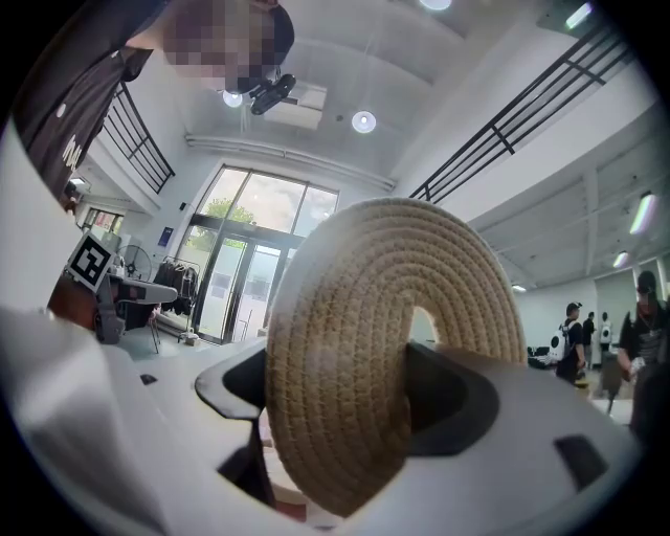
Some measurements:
**Question:** From this vantage point, how far off is the spot at (258, 201)?
a: 6.56 m b: 3.66 m c: 1.13 m d: 2.04 m
**Answer:** b: 3.66 m

**Question:** So how far away from us is the spot at (248, 216) in this picture?
a: 5.27 m b: 3.49 m
**Answer:** b: 3.49 m

**Question:** For this image, determine the depth of the spot at (247, 154).
a: 6.09 m b: 3.52 m
**Answer:** b: 3.52 m

**Question:** Tell me the distance between the camera and the spot at (251, 129).
a: 1.76 m b: 3.44 m
**Answer:** b: 3.44 m

**Question:** what depth is the spot at (213, 235) at
a: 5.08 m b: 8.15 m c: 3.17 m
**Answer:** c: 3.17 m

**Question:** Tell me the distance between the camera and the spot at (266, 292).
a: 1.95 m b: 3.22 m
**Answer:** b: 3.22 m

**Question:** Range to the spot at (236, 194)?
a: 1.70 m b: 3.52 m
**Answer:** b: 3.52 m

**Question:** what's the real distance the spot at (258, 201) to the spot at (213, 235)
a: 2.37 m b: 1.40 m
**Answer:** b: 1.40 m

